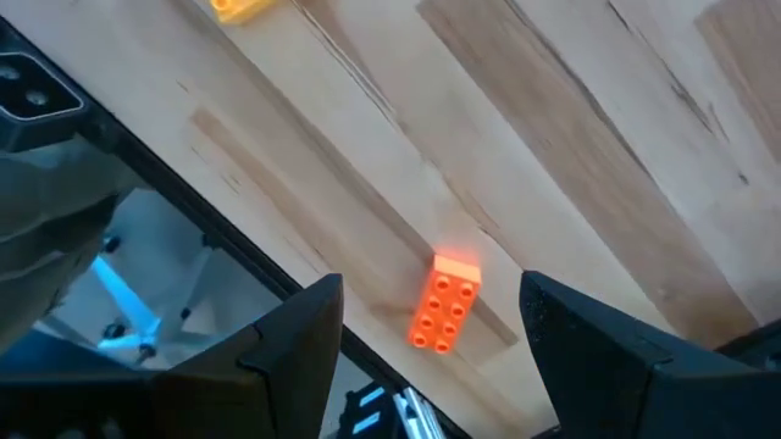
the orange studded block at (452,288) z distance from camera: 25.9 cm
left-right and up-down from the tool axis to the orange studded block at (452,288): 2.5 cm to the right, then 7.7 cm down
